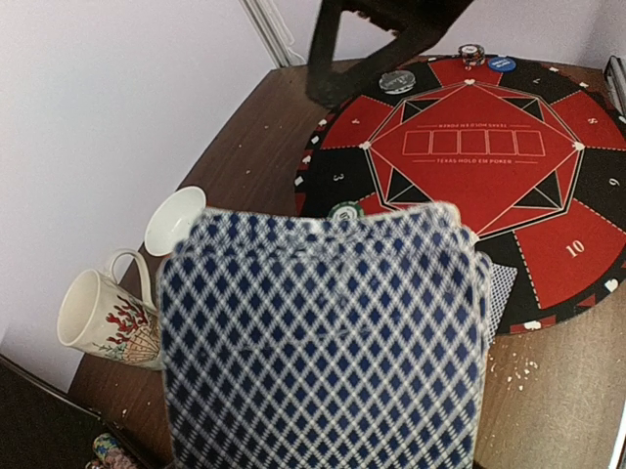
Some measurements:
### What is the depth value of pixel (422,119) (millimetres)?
431 mm.

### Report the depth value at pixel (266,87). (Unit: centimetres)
66.9 cm.

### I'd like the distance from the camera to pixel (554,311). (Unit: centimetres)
24.5 cm.

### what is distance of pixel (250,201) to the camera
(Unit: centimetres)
47.2 cm.

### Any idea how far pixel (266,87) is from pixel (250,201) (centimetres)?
34.9 cm.

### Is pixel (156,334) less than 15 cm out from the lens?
No.

